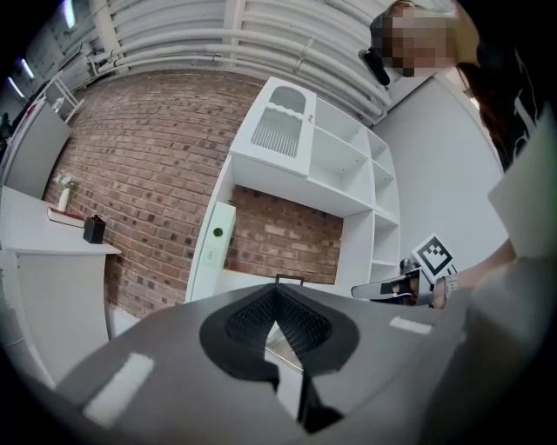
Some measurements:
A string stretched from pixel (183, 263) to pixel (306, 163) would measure 75.4 cm.
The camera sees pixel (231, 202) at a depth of 70.0 cm.
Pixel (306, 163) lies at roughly 47.6 cm from the camera.
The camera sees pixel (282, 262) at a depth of 72.7 cm.
